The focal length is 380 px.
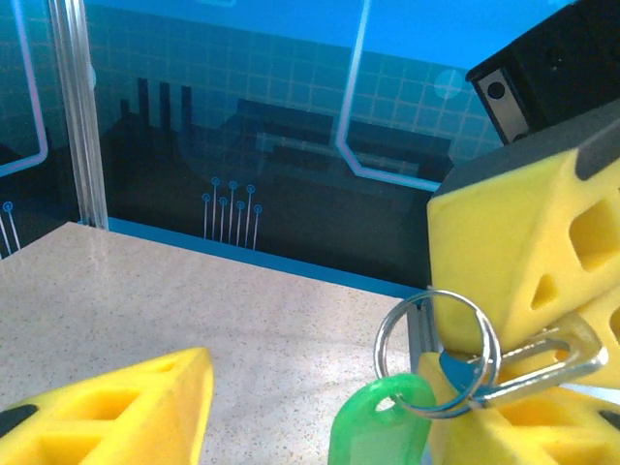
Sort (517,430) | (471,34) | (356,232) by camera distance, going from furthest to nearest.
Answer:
(356,232)
(471,34)
(517,430)

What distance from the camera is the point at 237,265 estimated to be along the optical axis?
728 millimetres

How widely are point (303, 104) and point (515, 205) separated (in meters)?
0.622

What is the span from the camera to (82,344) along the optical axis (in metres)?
0.510

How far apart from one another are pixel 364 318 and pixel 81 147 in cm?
63.2

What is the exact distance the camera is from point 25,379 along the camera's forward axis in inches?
17.81

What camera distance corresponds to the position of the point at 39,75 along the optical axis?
0.633 metres

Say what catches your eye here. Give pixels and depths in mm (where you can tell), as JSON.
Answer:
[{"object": "silver key", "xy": [545, 356], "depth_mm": 64}, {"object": "green tag", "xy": [378, 428], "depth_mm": 79}, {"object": "silver keyring", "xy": [438, 354]}]

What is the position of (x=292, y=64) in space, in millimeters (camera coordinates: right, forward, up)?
(-30, 625, 279)

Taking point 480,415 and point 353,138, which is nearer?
point 480,415

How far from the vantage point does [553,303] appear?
64mm

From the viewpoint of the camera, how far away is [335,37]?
1.953 feet

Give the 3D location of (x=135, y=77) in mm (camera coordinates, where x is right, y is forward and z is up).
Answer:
(-320, 684, 283)

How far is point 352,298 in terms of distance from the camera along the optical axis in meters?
0.690

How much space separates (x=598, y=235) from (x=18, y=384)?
580 mm

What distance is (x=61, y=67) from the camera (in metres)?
0.665

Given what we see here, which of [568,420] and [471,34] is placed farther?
[471,34]

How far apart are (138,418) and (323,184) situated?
661 millimetres
